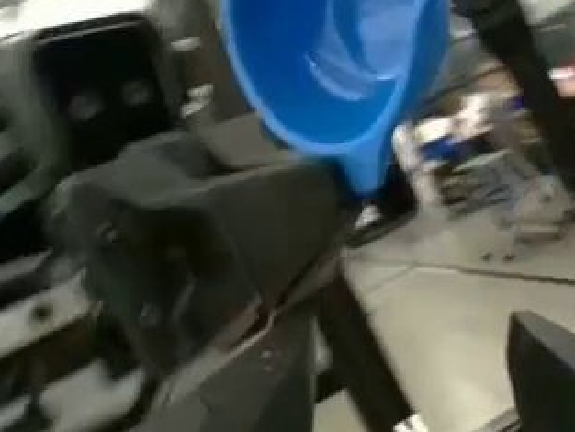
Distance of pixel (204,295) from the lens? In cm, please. 15.3 cm
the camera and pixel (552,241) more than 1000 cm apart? No
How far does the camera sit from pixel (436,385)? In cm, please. 272.6 cm
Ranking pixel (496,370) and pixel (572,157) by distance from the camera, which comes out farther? Pixel (496,370)
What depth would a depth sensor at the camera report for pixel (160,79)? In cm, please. 21.6 cm
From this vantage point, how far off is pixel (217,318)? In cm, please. 15.0 cm
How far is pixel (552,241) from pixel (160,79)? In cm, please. 414.5 cm
